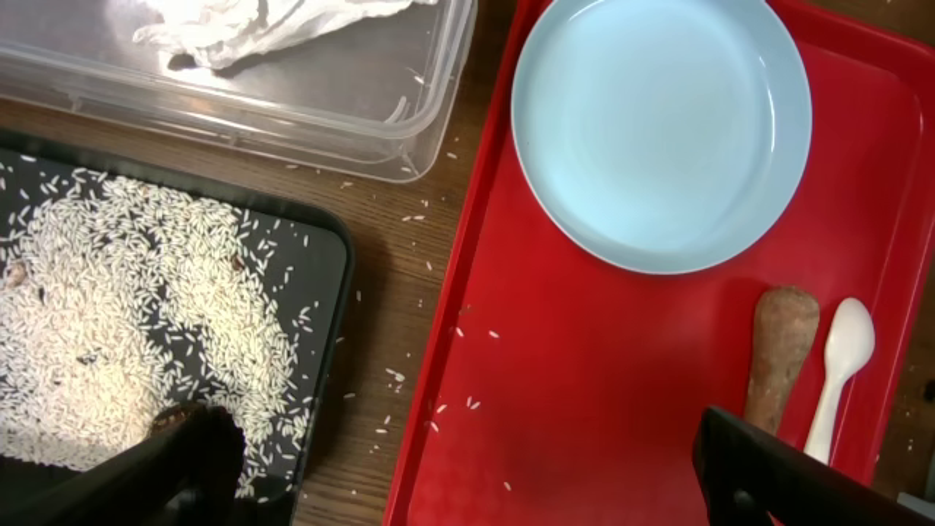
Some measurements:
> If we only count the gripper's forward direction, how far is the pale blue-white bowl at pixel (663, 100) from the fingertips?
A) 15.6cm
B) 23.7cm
B
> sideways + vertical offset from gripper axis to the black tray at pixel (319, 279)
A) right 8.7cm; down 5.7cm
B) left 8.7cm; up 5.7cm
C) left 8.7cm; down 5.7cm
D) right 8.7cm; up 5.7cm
C
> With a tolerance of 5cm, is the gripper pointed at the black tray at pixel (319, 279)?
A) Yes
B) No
B
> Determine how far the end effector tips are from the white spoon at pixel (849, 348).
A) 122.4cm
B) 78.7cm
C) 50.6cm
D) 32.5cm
D
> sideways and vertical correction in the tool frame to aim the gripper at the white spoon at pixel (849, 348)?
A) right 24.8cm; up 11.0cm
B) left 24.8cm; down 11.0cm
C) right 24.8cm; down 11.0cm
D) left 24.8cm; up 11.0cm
C
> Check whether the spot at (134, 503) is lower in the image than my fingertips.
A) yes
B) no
A
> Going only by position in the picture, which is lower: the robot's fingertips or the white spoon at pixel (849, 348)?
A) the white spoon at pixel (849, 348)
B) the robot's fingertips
B
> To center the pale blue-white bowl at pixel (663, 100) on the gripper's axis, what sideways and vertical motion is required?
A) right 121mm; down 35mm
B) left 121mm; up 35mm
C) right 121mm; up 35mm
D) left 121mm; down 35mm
C
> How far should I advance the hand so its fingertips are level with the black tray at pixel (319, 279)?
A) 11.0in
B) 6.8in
B
